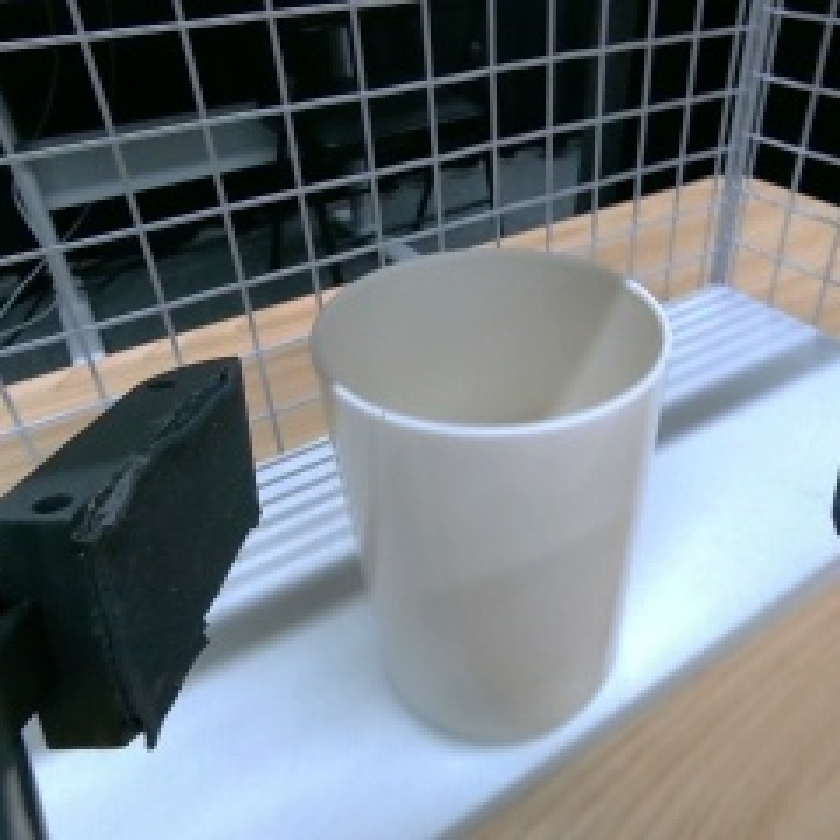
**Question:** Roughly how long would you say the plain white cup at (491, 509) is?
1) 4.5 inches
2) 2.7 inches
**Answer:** 1

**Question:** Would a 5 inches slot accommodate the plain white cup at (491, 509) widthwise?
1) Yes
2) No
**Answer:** 1

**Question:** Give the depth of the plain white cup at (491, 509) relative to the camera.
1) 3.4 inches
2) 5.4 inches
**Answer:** 2

